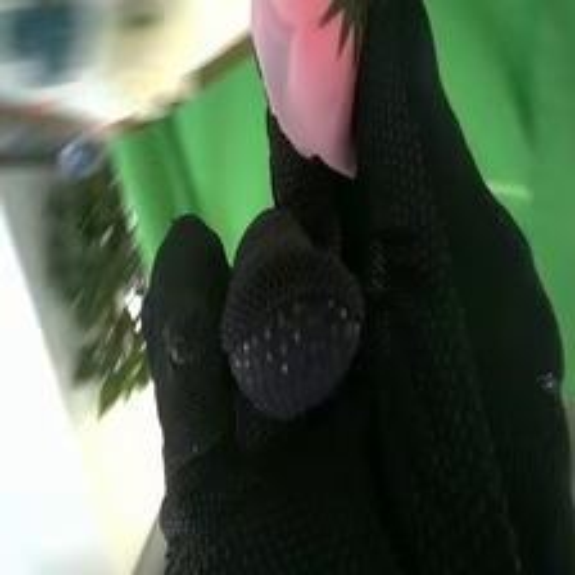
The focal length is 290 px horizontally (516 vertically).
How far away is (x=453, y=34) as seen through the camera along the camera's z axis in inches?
41.57

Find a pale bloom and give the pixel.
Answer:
(134, 306)

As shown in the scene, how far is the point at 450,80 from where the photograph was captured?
3.604ft

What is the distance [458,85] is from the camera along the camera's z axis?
110.2 centimetres

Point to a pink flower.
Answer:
(311,80)
